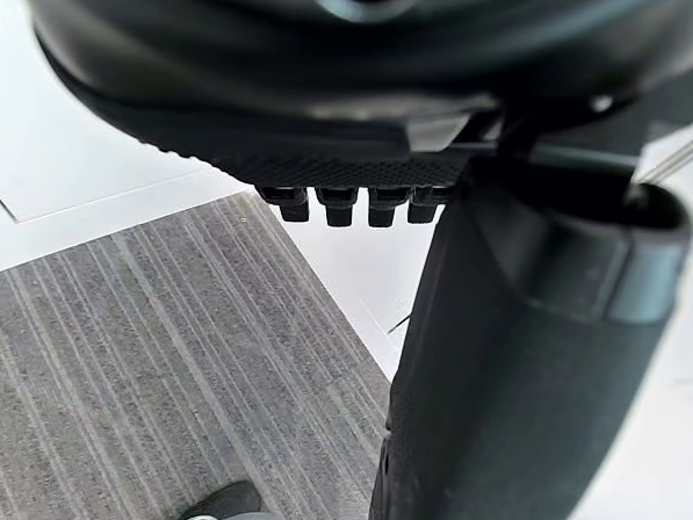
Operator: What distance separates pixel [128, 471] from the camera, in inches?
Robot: 18.9in
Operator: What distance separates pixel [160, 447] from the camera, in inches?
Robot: 19.9in
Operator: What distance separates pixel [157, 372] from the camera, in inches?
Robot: 21.6in
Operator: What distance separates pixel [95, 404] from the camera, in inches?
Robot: 20.0in
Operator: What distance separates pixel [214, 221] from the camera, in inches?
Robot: 27.6in
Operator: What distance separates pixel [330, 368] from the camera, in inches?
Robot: 24.8in
